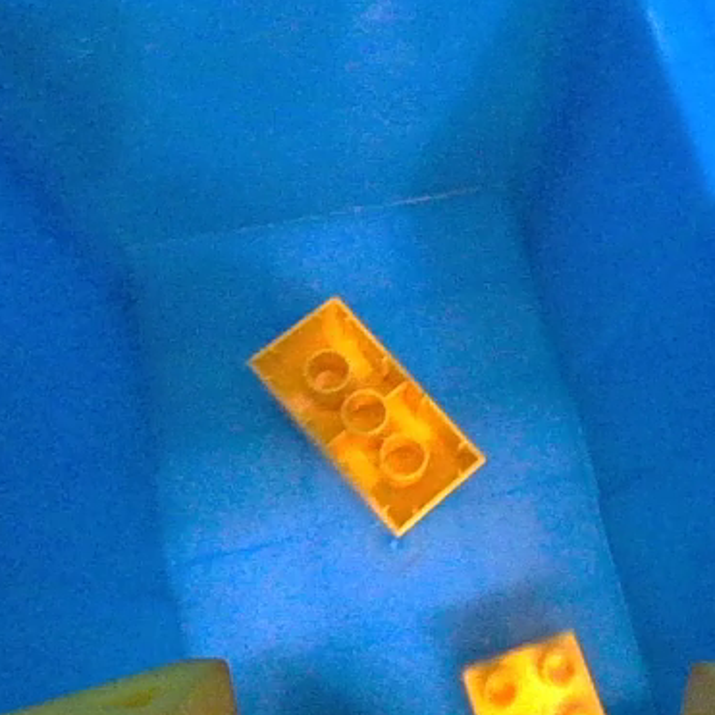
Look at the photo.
If I exchange the positions of the yellow block near (332, 374) and the yellow brick near (532, 696), which way does the yellow brick near (532, 696) travel in this photo, left or right?
Answer:
left
In a left-right flipped copy of this picture, which side would the yellow block near (332, 374) be on relative to the yellow brick near (532, 696), left or right?
Answer:
right
